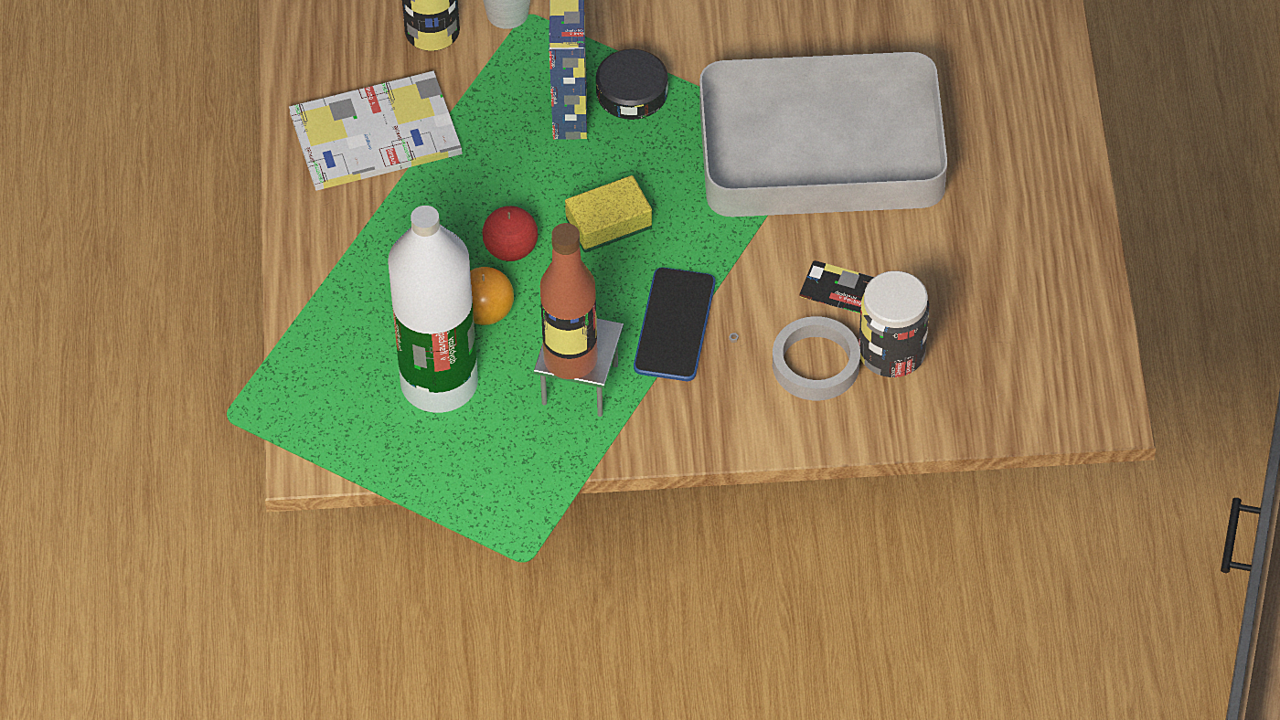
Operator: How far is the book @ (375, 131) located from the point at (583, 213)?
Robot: 0.29 metres
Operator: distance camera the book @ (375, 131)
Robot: 4.91 metres
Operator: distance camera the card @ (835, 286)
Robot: 4.80 metres
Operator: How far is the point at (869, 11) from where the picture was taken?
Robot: 5.03 metres
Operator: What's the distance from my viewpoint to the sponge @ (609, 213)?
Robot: 4.81 metres
